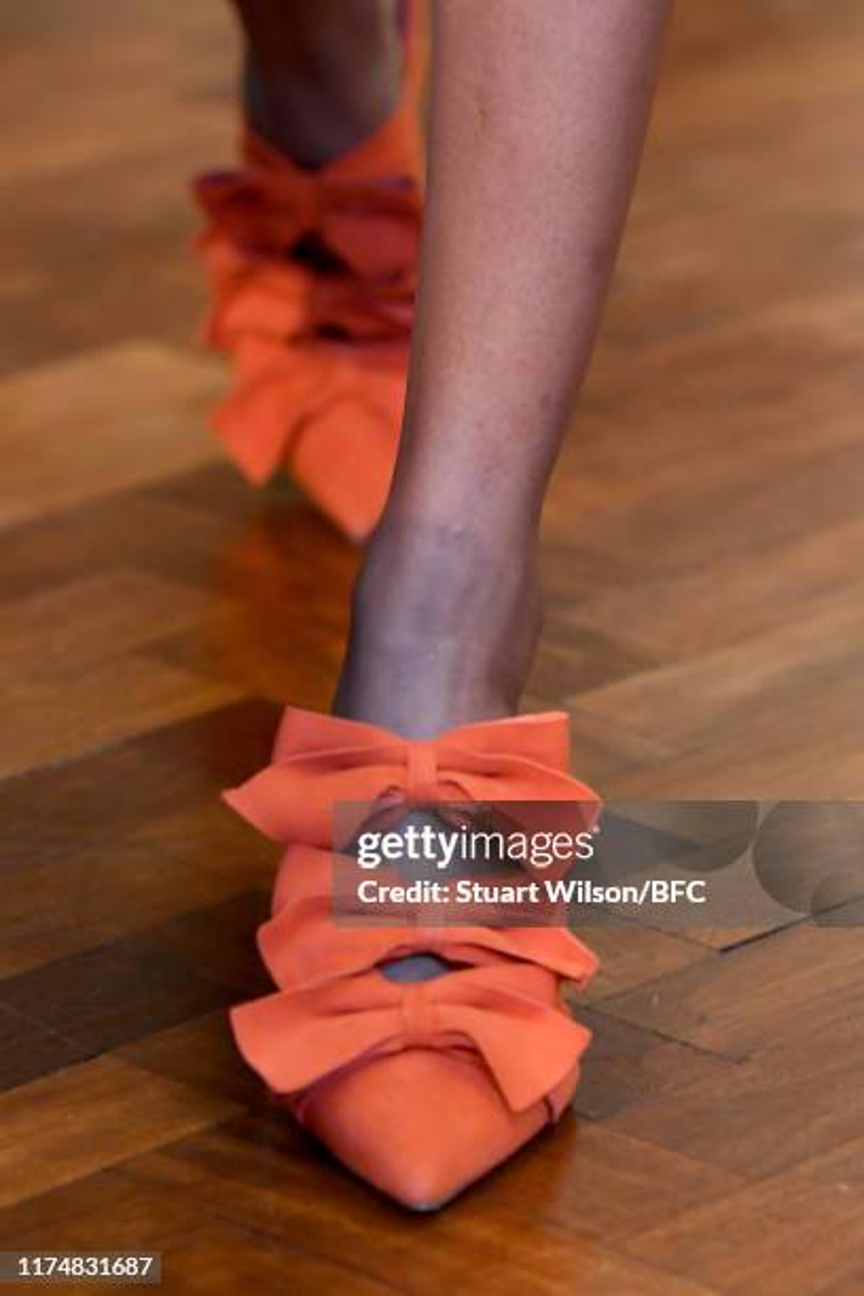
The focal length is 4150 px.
In this image, is the orange shoe with multiple bows near (x=426, y=1032) narrower than 0.047 m?
[a] Yes
[b] No

b

Figure out the length of the orange bow near (x=403, y=771).
[a] 0.11 m
[b] 0.22 m

a

What depth does the camera see the orange shoe with multiple bows near (x=426, y=1032) at?
[a] 0.75 m
[b] 1.30 m

b

Estimate, in the real 3D scene, the distance from the orange bow near (x=403, y=771) to the orange shoe with multiple bows near (x=426, y=1032).
[a] 0.08 m
[b] 0.04 m
[c] 0.18 m

a

Work out how far the orange bow near (x=403, y=771) is from the camera's viewpoint.
[a] 1.32 m
[b] 2.85 m

a

